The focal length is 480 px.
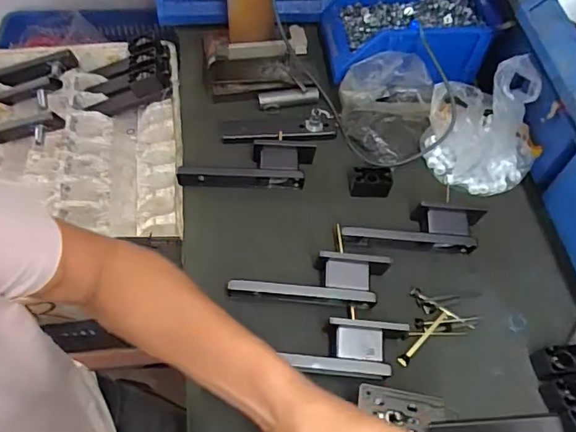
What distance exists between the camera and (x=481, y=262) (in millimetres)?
621

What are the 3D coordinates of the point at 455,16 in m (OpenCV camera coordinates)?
(0.267, -0.319, 0.774)

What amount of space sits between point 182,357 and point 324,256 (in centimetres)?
22.1

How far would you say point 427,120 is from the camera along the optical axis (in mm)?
696

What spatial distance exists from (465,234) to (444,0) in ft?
1.366

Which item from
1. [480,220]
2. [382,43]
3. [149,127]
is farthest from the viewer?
[149,127]

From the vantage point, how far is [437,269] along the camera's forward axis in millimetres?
604

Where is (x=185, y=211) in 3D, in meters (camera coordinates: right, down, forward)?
(-0.140, -0.005, 0.647)

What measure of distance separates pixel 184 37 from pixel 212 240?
0.404 meters

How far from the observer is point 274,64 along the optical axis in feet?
2.436

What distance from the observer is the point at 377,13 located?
78.3cm

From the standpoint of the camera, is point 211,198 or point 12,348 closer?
point 12,348

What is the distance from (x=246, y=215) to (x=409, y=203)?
22.4 cm

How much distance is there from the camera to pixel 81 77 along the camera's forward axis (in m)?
0.829

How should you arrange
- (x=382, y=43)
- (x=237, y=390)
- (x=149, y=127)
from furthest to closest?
1. (x=149, y=127)
2. (x=382, y=43)
3. (x=237, y=390)

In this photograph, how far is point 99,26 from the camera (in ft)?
3.931

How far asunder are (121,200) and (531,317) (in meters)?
0.594

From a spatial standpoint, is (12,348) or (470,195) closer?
(12,348)

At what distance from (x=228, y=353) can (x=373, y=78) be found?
497mm

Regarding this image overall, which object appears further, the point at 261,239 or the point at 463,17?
the point at 463,17

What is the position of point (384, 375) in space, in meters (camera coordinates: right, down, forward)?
(0.099, 0.164, 0.494)

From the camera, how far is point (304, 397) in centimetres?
32.8

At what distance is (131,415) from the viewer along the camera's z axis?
57.3cm
